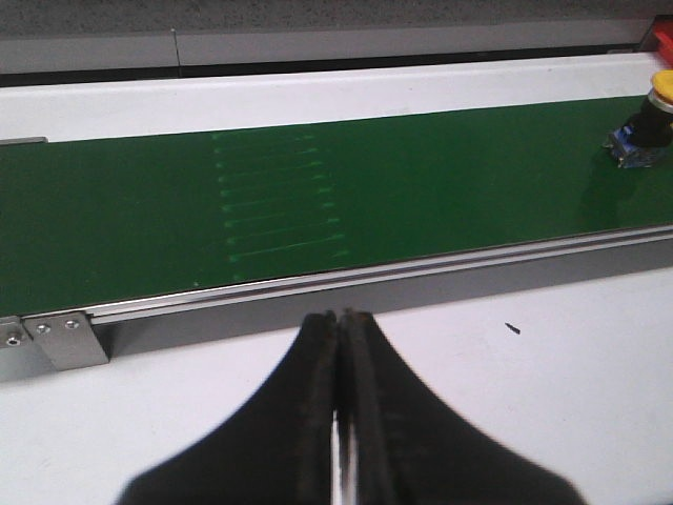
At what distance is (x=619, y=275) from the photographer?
1.481 ft

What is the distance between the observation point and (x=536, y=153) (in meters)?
0.433

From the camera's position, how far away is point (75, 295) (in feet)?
1.029

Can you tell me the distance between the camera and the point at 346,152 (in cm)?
41.5

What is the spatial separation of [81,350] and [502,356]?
296 millimetres

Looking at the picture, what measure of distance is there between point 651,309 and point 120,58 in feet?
1.817

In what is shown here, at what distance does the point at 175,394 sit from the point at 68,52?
36.9cm

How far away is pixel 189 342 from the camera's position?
0.375 meters

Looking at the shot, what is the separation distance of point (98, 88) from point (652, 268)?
560 mm

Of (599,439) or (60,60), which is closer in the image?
(599,439)

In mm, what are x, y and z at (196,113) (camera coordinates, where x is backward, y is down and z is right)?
(-527, -118, -144)

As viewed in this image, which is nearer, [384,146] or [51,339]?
[51,339]

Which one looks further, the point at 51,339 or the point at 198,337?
the point at 198,337

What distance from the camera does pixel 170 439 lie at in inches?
13.10

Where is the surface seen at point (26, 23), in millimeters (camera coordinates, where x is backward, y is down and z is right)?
(-477, -189, -285)

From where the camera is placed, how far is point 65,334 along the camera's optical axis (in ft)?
1.046

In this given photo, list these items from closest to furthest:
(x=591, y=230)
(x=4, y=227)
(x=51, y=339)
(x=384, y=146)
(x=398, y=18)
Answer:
1. (x=51, y=339)
2. (x=4, y=227)
3. (x=591, y=230)
4. (x=384, y=146)
5. (x=398, y=18)

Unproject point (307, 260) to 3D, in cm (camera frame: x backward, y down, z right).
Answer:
(-34.5, 2.1, -2.0)

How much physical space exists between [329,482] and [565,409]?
13.95 inches

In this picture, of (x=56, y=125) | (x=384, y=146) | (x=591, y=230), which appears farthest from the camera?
(x=56, y=125)

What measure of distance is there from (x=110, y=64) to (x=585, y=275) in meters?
0.506

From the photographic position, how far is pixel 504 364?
1.272 ft

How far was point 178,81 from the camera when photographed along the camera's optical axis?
0.556 meters
